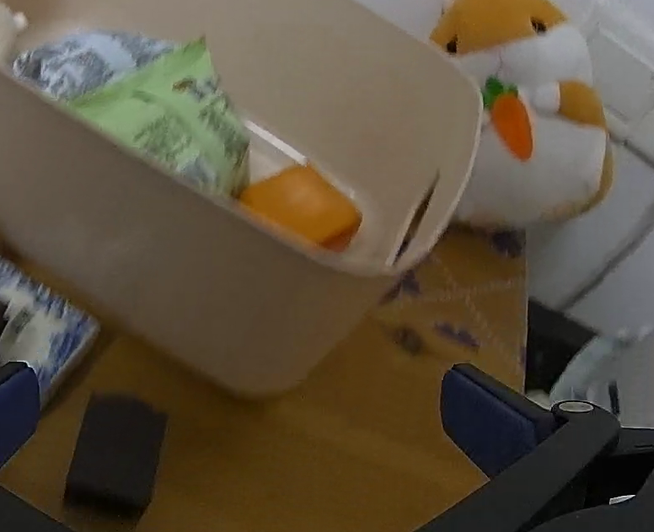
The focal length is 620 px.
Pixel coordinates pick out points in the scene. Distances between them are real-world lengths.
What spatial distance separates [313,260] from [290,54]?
0.706ft

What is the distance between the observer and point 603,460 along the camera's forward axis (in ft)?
0.27

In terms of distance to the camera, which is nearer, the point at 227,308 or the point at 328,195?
the point at 227,308

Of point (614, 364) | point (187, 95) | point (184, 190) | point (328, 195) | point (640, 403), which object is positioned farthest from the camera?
point (614, 364)

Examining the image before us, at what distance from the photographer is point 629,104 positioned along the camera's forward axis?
0.45 m

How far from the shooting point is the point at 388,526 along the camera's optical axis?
28.3 cm

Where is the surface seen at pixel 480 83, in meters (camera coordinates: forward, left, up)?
(0.378, -0.099, 0.113)

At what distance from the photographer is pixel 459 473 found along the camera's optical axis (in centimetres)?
31.9

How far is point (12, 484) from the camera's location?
8.71 inches

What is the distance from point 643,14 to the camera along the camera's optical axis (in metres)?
0.40

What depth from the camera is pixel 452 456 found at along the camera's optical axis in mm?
325

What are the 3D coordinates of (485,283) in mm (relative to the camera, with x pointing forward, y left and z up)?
(426, -110, -13)

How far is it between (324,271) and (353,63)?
0.20 metres

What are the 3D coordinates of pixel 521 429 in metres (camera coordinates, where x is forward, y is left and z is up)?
(0.102, -0.034, -0.028)

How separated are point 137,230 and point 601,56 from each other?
1.229 feet

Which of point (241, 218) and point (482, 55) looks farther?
point (482, 55)

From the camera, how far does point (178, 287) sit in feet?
0.78

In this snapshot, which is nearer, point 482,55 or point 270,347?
point 270,347

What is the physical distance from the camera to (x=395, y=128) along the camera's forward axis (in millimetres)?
367

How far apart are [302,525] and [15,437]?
0.610 feet

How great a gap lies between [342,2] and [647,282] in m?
0.41

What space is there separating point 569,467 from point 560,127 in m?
0.34

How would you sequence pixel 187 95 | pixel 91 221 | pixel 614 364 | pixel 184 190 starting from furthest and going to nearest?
pixel 614 364 → pixel 187 95 → pixel 91 221 → pixel 184 190
